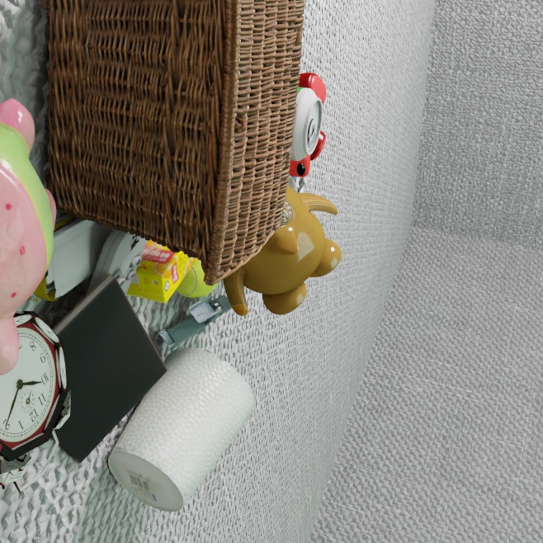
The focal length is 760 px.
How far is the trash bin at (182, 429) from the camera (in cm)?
93.4
